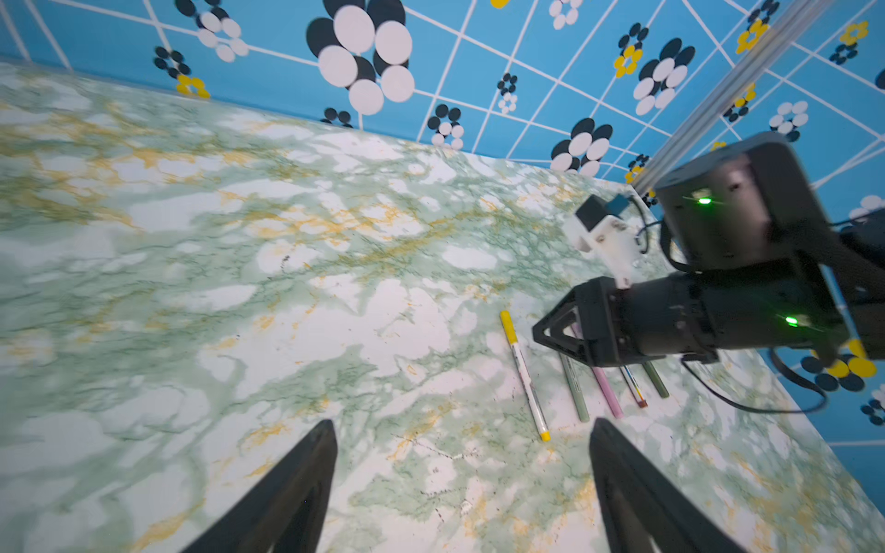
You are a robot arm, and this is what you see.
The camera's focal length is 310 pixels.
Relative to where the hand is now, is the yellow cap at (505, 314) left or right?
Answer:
right
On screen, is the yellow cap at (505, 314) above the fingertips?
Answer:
yes
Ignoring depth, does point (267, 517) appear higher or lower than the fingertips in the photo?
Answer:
lower
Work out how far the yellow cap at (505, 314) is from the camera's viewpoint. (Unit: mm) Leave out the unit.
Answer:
391
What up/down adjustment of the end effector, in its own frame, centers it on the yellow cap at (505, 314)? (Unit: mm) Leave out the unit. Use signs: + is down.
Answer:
145
